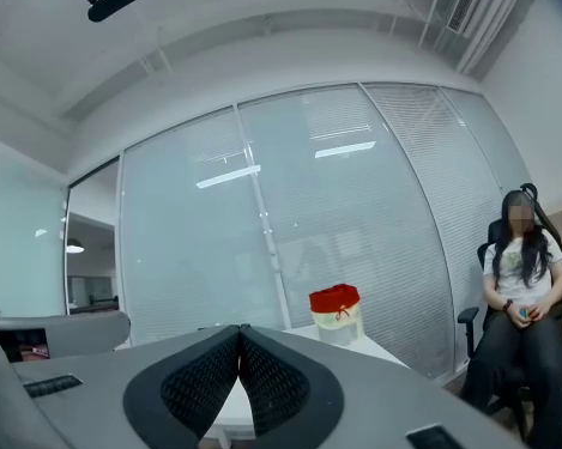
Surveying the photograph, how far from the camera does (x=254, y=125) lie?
116.6 cm

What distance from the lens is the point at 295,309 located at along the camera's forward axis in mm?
882

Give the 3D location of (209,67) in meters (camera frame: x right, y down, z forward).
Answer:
(-0.615, -1.550, 1.361)

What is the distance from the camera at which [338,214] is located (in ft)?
3.302

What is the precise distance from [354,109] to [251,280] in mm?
1358

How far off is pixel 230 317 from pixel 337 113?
1.482 meters

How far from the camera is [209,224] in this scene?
99.0cm

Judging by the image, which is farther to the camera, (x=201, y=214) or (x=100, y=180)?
(x=100, y=180)

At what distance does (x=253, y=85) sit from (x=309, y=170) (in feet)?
2.970

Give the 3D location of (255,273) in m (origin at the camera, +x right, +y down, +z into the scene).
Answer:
(-0.128, 0.260, 0.927)

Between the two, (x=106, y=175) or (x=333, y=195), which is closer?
(x=333, y=195)

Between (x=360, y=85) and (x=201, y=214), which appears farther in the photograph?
(x=360, y=85)

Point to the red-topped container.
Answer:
[337, 315]

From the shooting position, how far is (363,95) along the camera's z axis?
124.6cm

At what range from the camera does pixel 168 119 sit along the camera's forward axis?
1.200 meters

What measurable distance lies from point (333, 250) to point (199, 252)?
73.9cm

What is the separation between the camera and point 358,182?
41.55 inches

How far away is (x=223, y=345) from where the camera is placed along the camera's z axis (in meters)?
0.075
